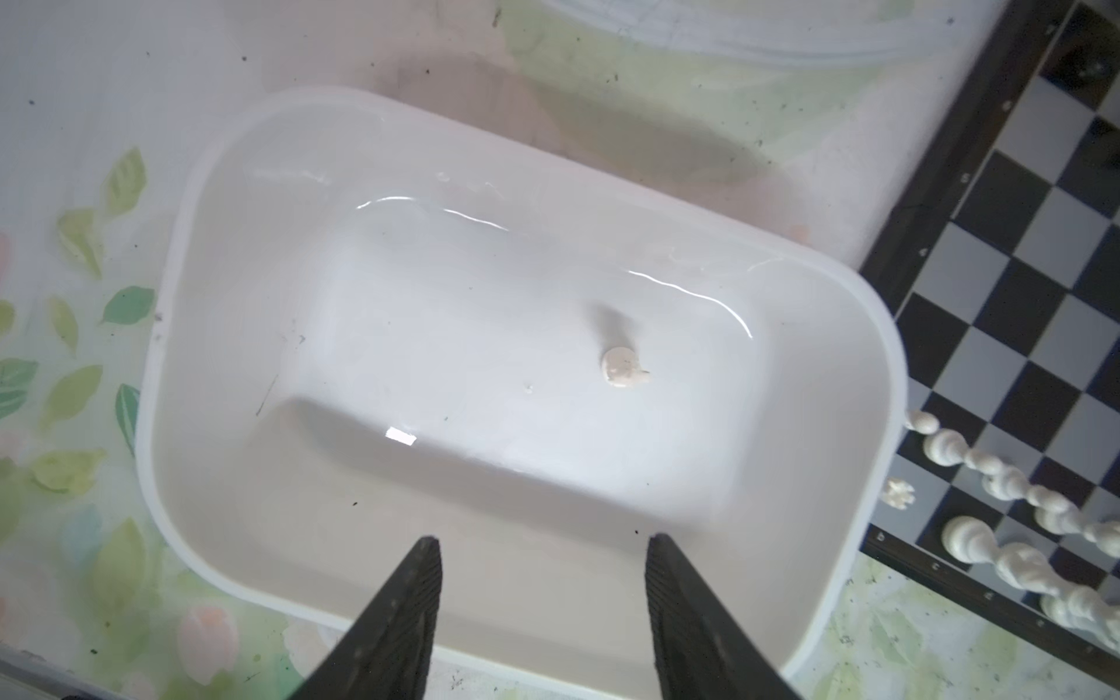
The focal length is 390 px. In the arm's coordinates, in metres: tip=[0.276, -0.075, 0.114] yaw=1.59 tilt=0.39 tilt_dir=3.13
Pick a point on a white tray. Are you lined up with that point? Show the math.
White tray: at (410, 273)
Where the gripper would land: (540, 429)
Error right in the picture ~ -0.062 m
Error up in the picture ~ 0.072 m
Picture right, in the arm's axes = (cos(yaw), sin(yaw)) = (cos(1.59), sin(1.59)) = (-0.019, 1.000)
Picture up, in the arm's axes = (-sin(yaw), cos(yaw)) = (-1.000, -0.019)
Move = error right * picture right + error up * picture up = -0.062 * (-0.019, 1.000) + 0.072 * (-1.000, -0.019) = (-0.071, -0.063) m
Target = tip + move = (0.276, -0.075) + (-0.071, -0.063) = (0.205, -0.138) m
Length of the move = sqrt((-0.071)**2 + (-0.063)**2) = 0.095 m
Lined up (within 0.02 m)? 0.095 >= 0.02, so no
